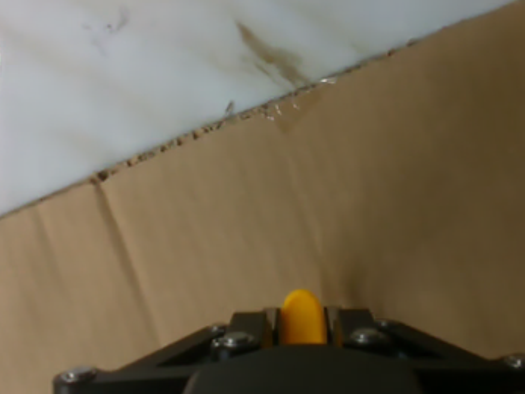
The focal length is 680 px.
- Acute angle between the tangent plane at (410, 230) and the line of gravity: 89 deg
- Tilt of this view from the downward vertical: 13 deg
